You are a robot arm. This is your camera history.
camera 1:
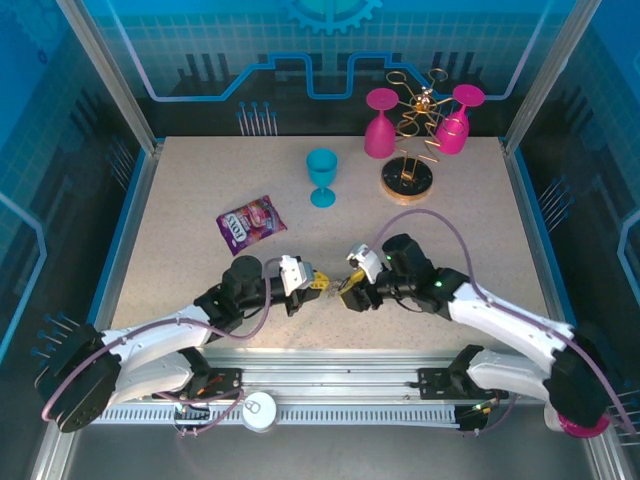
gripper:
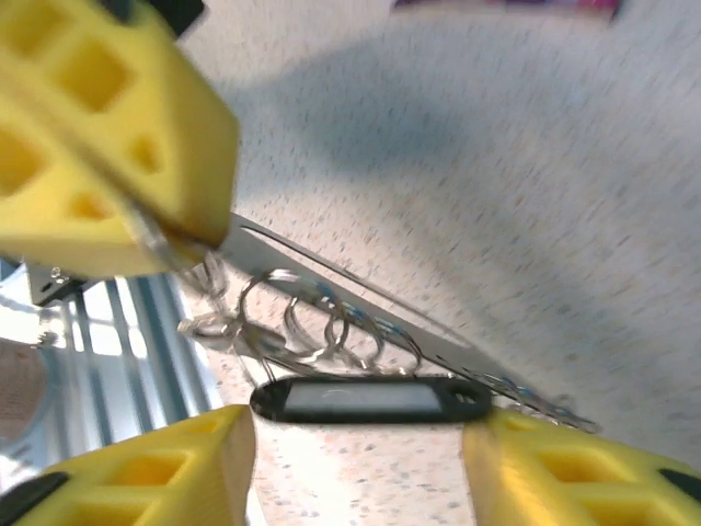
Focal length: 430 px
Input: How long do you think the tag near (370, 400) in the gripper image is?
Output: The real-world length of the tag near (370, 400) in the gripper image comes to approximately 4.6 cm.
